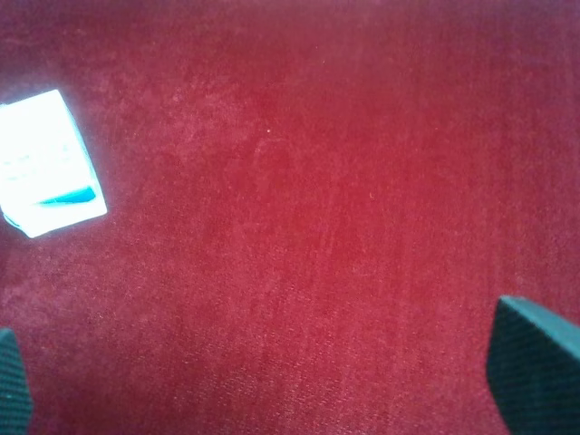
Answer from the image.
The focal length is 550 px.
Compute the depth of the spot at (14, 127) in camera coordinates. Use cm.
It's 43.1 cm away.
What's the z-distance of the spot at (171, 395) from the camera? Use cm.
Close to 35.6 cm.
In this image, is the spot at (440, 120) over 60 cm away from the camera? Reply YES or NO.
NO
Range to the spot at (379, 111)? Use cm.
About 48.2 cm from the camera.
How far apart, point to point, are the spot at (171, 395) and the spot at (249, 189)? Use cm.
Close to 16.7 cm.
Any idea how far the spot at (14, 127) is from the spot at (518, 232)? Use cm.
It's about 38.9 cm.
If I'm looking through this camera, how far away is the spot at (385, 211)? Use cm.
It's about 42.6 cm away.
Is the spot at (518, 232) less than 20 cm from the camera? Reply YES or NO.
NO
